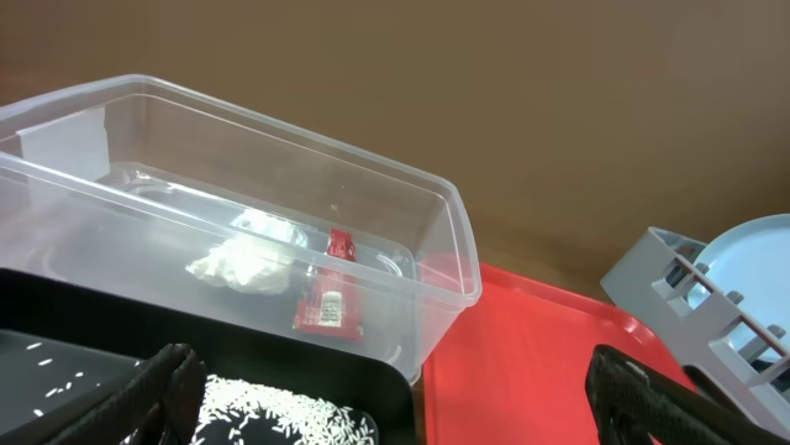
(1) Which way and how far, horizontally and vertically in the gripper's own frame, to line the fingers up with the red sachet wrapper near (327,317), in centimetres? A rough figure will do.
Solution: left: 4, then down: 10
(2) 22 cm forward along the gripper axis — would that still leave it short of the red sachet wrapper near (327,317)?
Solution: no
